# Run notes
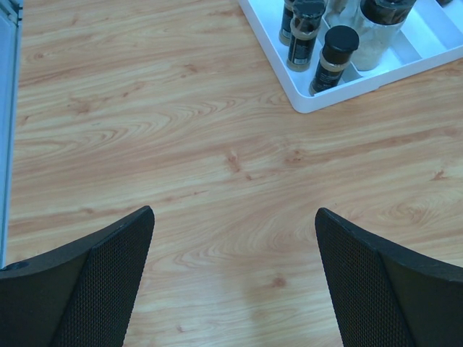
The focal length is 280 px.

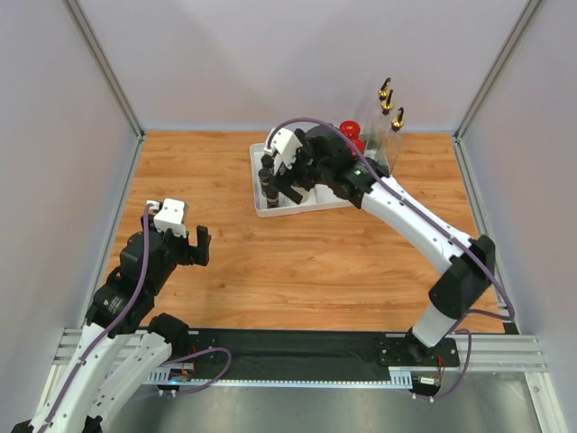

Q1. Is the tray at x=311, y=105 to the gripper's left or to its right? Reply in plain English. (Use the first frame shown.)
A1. For alignment with the tray at x=311, y=105, the direction of travel is right.

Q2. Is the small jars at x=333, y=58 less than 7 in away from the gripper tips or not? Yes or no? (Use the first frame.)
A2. No.

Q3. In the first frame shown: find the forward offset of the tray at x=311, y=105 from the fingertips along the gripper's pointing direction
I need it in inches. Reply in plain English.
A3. In the gripper's forward direction, the gap from the tips to the tray at x=311, y=105 measures 10.1 in.

